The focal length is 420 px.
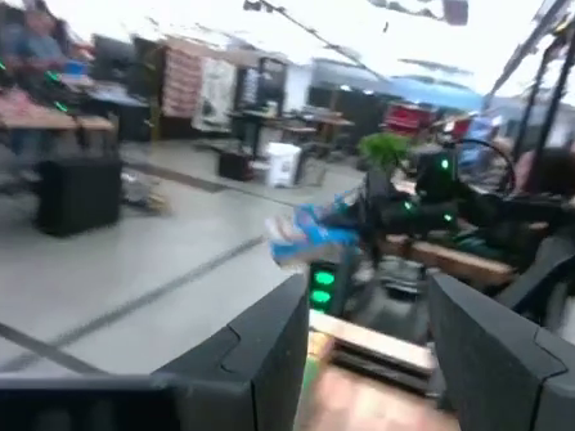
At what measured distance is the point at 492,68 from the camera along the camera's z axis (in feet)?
15.196

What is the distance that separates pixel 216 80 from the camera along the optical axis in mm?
5863

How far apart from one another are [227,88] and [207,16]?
92.3 cm

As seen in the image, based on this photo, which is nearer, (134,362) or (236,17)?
(134,362)

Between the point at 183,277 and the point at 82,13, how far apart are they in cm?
307.8

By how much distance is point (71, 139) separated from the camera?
3.647 metres

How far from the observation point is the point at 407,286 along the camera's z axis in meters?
2.801

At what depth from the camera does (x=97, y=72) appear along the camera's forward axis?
13.940 feet

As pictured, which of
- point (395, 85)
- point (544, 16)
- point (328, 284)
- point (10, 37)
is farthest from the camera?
point (395, 85)

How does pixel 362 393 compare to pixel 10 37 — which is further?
pixel 10 37

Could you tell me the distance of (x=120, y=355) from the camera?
2115 millimetres

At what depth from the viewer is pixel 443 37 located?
478.3cm

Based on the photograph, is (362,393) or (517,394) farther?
(362,393)

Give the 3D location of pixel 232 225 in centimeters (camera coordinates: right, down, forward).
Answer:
(-52.9, 10.2, 419.7)

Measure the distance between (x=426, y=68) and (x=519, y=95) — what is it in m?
1.129

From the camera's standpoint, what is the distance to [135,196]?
13.937 feet

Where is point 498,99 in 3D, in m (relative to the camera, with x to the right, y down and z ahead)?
(2.485, -1.369, 4.656)

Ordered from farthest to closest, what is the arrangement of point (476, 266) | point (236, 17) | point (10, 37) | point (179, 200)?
point (236, 17) → point (179, 200) → point (10, 37) → point (476, 266)

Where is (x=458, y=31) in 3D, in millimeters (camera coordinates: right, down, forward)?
(2012, -2168, 4706)

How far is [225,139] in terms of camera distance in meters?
6.294

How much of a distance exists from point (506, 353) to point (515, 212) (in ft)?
2.160

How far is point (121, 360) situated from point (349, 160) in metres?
4.098

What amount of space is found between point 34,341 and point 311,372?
6.567 feet
